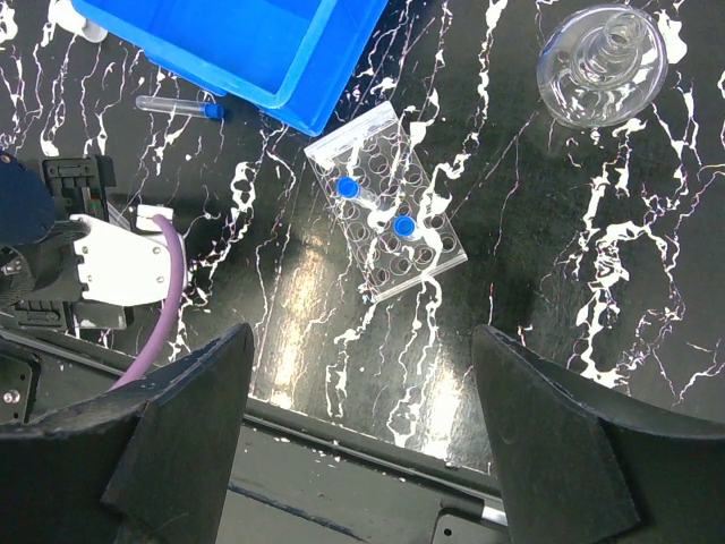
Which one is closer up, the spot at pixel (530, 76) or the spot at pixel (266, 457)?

spot at pixel (530, 76)

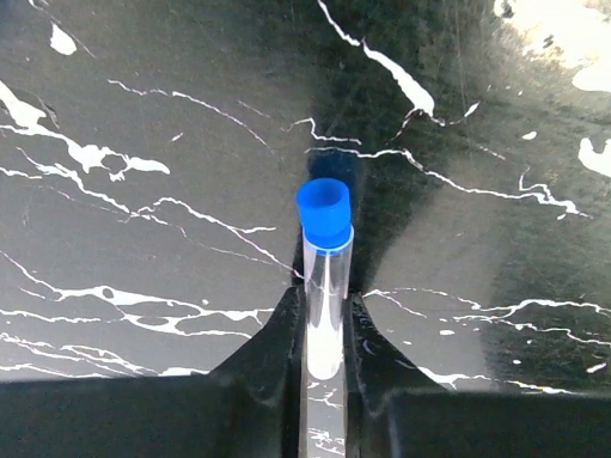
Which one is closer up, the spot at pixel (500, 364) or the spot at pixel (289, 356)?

spot at pixel (289, 356)

